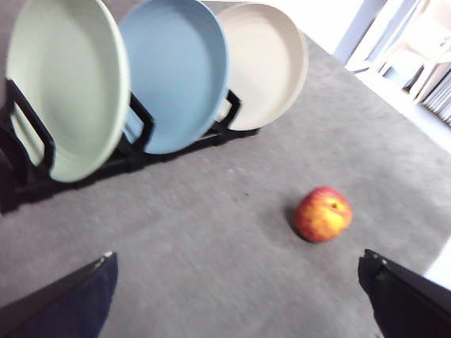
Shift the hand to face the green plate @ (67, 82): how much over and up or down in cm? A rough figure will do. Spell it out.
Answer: Left: nineteen centimetres and up: four centimetres
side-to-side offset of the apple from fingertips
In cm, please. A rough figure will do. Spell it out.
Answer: Right: eleven centimetres
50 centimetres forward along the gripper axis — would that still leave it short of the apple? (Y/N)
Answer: N
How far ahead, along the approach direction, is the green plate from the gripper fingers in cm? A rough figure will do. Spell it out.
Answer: Thirty-one centimetres
